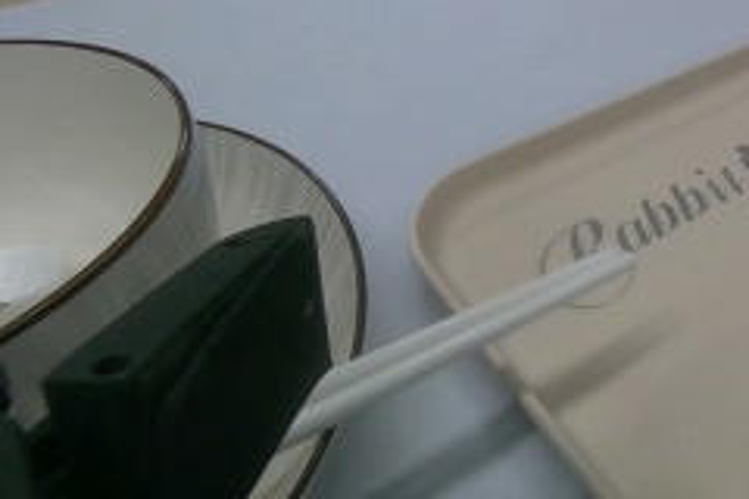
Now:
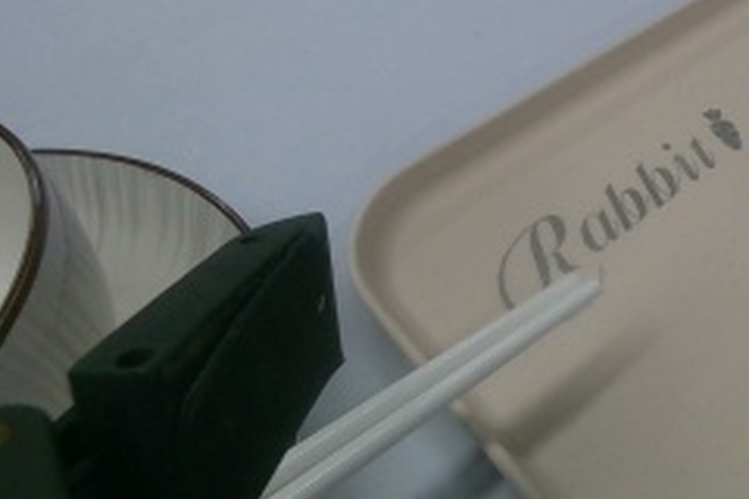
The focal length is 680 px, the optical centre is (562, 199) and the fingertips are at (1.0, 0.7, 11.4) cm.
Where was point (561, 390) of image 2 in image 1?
[592, 361]
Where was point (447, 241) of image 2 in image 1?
[496, 232]
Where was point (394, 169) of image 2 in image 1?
[454, 165]
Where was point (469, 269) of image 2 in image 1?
[514, 256]
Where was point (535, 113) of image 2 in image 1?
[582, 133]
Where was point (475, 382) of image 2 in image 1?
[509, 329]
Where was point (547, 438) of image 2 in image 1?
[577, 400]
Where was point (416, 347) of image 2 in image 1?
[464, 308]
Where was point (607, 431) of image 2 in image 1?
[632, 401]
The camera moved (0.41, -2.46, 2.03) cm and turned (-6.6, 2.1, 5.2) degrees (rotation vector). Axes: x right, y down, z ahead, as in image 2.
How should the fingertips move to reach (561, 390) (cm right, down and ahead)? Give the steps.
Match in image 1: (592, 361)
Lens distortion: small
With the camera's turn undone = (592, 361) rotated by (6.6, -2.1, -5.2) degrees = (577, 278)
Parallax in y = 278 - 390 = -112 px
Pixels from centre = 278 - 199 = 79 px
Depth = (focal length * move down - pixels from centre * move ahead) / parallax = (680 * (-2.46) - 79 * 2.03) / (-112) = (-1672.8 - 160.37) / (-112) = -1833.17 / (-112) = 16.4 cm
Right of the camera = (x - centre x) * depth / focal length = (561 - 562) * 16.4 / 680 = 0.0 cm
Down from the camera = (y - centre y) * depth / focal length = (390 - 199) * 16.4 / 680 = 4.6 cm
Offset = (right, down, depth) - fingertips = (0.0, 4.6, 16.4) - (1.0, 0.7, 11.4) = (-1.0, 3.9, 5.0) cm
Between the fingers? no
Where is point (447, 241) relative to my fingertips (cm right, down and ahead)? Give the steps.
Match in image 1: (496, 232)
Lens distortion: small
With the camera's turn undone = (496, 232) rotated by (6.6, -2.1, -5.2) degrees = (470, 161)
Parallax in y = 161 - 241 = -80 px
Pixels from centre = 161 - 199 = -38 px
Depth = (focal length * move down - pixels from centre * move ahead) / parallax = (680 * (-2.46) - (-38) * 2.03) / (-80) = (-1672.8 - (-77.14)) / (-80) = -1595.66 / (-80) = 19.9 cm
Right of the camera = (x - centre x) * depth / focal length = (447 - 562) * 19.9 / 680 = -3.4 cm
Down from the camera = (y - centre y) * depth / focal length = (241 - 199) * 19.9 / 680 = 1.2 cm
Offset = (right, down, depth) - fingertips = (-3.4, 1.2, 19.9) - (1.0, 0.7, 11.4) = (-4.4, 0.5, 8.5) cm
Between the fingers? no
